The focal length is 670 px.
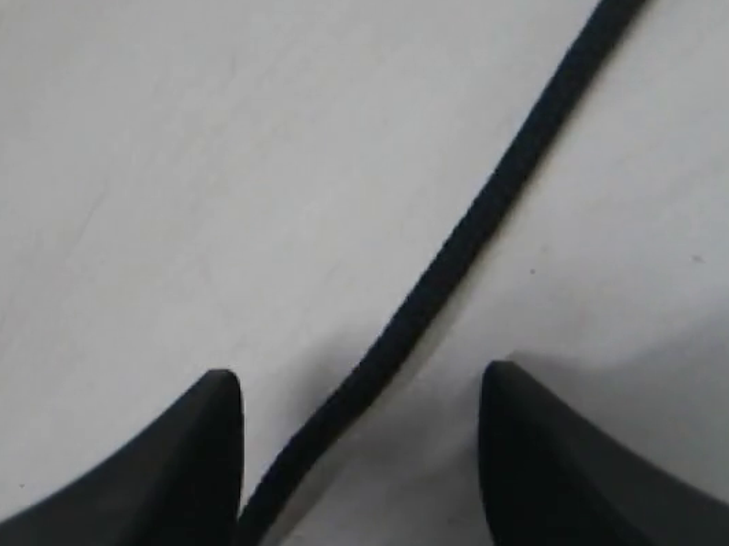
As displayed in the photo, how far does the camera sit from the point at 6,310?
17.1cm

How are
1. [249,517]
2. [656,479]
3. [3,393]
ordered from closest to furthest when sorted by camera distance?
[656,479], [249,517], [3,393]

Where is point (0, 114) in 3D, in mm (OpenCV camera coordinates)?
(-97, -42, 178)

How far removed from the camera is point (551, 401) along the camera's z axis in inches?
4.11

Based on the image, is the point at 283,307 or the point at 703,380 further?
the point at 283,307

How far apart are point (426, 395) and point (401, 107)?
0.059 m

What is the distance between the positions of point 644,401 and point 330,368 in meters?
0.059

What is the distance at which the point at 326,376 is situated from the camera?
0.141m

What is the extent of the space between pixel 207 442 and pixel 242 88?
0.283 ft

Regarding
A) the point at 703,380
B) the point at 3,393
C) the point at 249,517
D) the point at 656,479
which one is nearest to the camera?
the point at 656,479

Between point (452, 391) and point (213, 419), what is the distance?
0.049 m

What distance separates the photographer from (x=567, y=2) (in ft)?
0.429

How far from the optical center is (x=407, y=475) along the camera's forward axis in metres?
0.134

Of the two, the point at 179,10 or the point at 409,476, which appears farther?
the point at 179,10

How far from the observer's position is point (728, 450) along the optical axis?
11.7 cm

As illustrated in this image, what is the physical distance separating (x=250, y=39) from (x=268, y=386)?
0.258ft

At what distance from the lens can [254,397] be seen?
0.146 m

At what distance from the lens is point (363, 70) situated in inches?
5.66

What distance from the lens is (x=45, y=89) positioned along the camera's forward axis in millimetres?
173

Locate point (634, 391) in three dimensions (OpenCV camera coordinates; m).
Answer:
(0.047, 0.021, 0.122)

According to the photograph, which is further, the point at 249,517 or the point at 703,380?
the point at 249,517

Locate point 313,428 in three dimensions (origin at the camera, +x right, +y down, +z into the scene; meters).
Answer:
(-0.011, 0.032, 0.140)

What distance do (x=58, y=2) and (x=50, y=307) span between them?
0.080 metres
